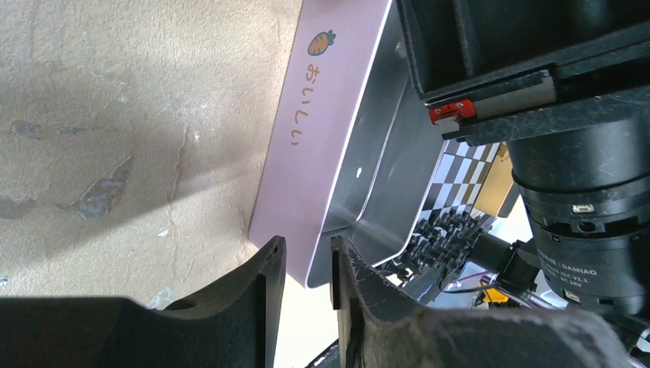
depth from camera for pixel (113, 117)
Roughly 12.1 centimetres.
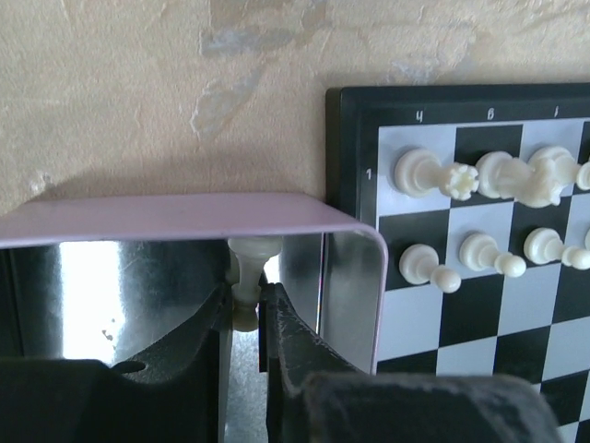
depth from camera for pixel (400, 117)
Roughly 14.5 centimetres.
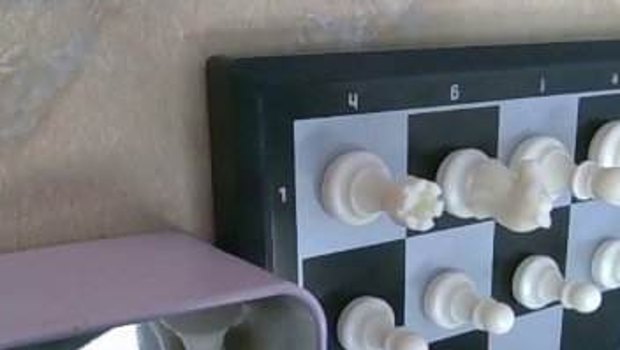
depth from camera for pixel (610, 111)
Roughly 23.3 centimetres.
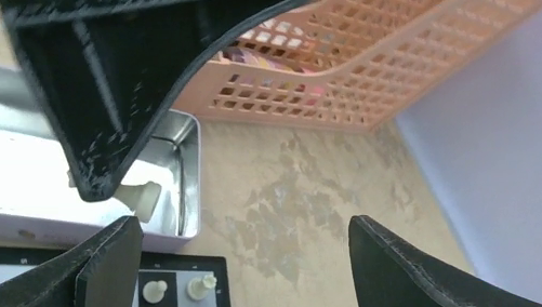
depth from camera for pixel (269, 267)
Roughly 43.7 centimetres.
